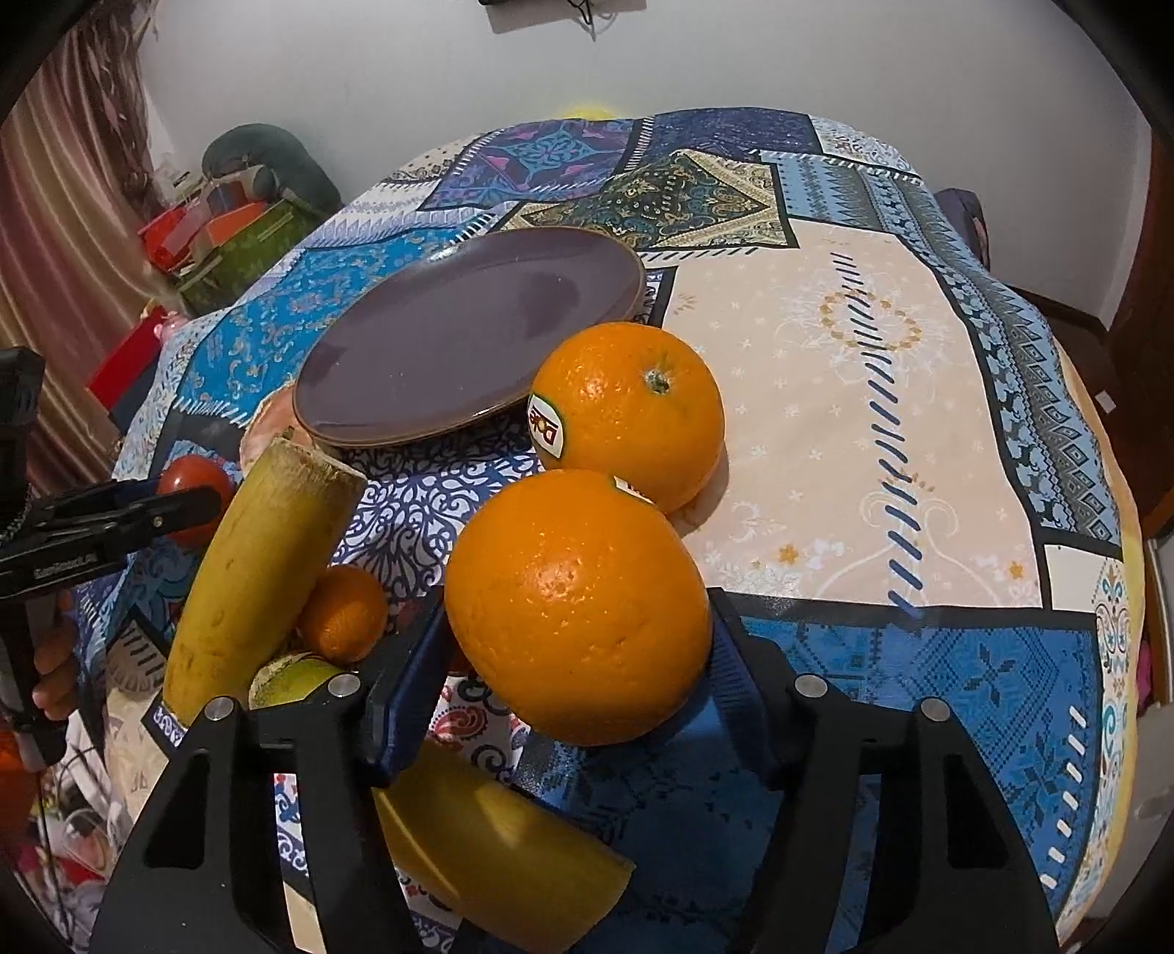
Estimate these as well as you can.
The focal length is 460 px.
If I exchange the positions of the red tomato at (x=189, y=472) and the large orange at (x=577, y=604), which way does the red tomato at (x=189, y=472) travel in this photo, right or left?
Right
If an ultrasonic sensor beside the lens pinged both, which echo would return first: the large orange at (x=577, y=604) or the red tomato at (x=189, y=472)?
The large orange
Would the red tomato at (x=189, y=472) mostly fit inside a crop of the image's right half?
No
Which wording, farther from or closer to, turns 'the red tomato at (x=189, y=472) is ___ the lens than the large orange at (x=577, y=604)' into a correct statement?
Farther from
